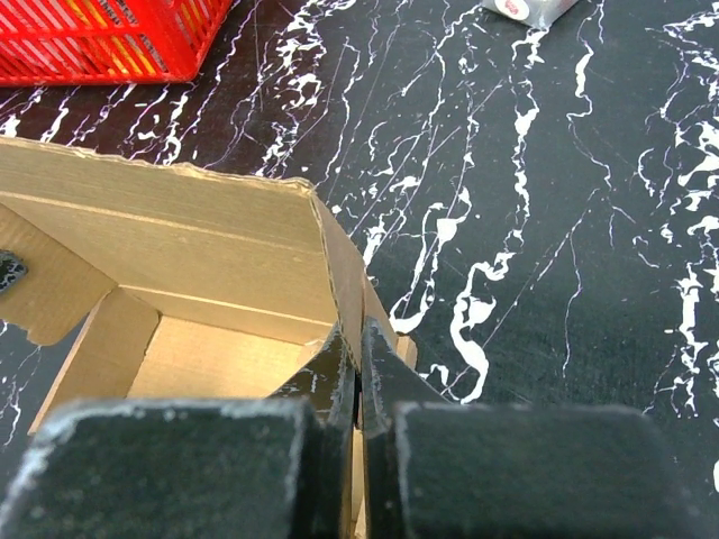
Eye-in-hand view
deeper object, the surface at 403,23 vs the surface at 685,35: The surface at 403,23.
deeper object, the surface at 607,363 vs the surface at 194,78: The surface at 194,78.
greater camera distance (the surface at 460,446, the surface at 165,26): The surface at 165,26.
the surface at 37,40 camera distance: 38.2 centimeters.
